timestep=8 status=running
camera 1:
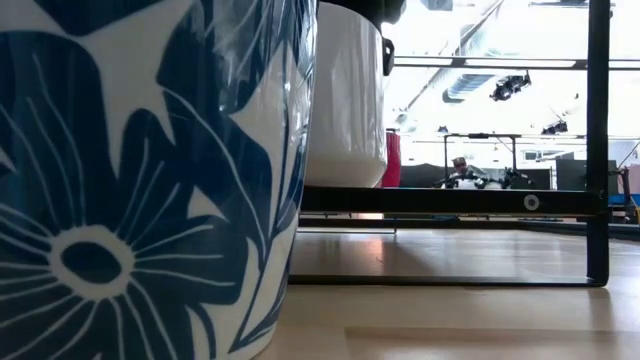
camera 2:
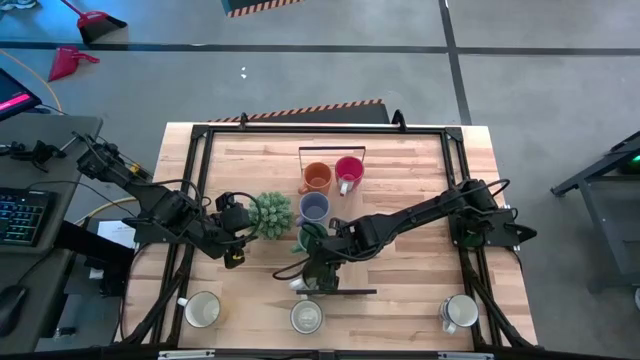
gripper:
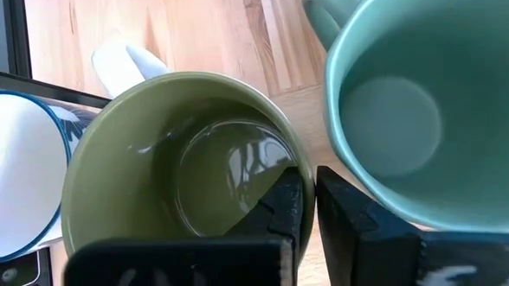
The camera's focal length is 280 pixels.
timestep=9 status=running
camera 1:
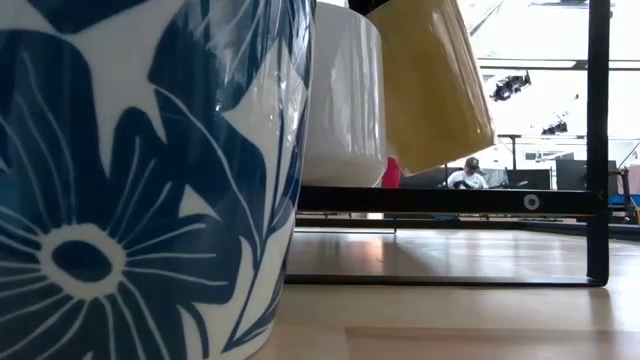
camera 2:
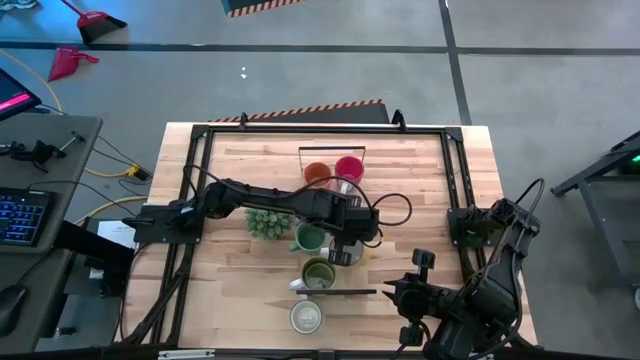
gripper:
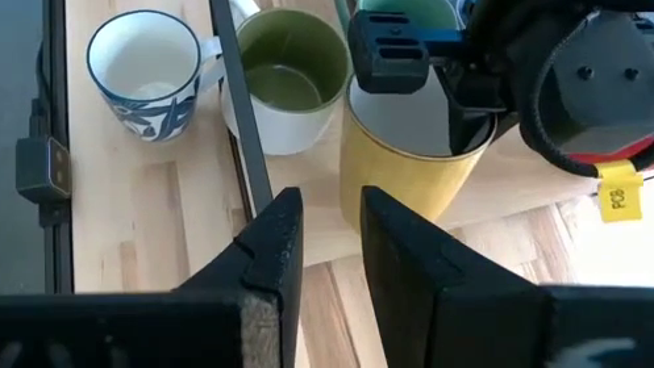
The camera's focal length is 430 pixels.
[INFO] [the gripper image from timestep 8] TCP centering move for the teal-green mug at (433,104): right: 82 mm; up: 10 mm
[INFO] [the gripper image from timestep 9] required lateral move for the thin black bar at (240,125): left
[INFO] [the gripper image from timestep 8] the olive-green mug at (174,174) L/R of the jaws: left
